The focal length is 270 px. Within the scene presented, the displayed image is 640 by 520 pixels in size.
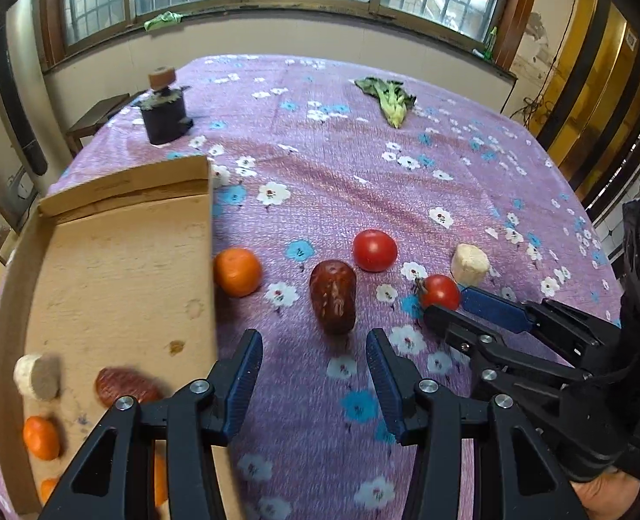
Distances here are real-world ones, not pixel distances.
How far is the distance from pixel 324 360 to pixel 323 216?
118mm

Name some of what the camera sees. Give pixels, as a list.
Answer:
- box (205,242)

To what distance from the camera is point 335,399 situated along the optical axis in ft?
0.472

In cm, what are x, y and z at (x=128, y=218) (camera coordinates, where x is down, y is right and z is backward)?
(-3.8, -17.1, -19.2)

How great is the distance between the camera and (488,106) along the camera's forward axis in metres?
1.031

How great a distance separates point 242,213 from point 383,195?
0.123 m

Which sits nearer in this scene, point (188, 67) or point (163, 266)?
point (163, 266)

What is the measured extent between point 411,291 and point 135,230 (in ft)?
0.760

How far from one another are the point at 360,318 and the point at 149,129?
0.314 meters

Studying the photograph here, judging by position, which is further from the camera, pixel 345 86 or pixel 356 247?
pixel 345 86

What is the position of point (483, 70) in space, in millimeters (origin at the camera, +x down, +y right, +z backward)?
(-941, 810, -873)

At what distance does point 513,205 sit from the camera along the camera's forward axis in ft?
0.936

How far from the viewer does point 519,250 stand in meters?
0.233

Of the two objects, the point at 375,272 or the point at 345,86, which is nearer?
the point at 375,272

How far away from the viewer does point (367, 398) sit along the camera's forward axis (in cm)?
14.6

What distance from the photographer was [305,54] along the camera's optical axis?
94.7cm

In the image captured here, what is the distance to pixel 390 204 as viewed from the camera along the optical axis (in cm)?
22.5

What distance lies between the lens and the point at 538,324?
0.125 meters
